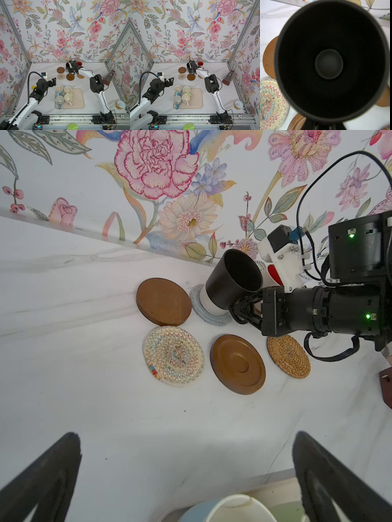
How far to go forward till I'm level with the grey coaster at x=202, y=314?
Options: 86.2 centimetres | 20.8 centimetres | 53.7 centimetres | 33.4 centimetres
33.4 centimetres

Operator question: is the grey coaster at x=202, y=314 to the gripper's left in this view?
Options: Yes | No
No

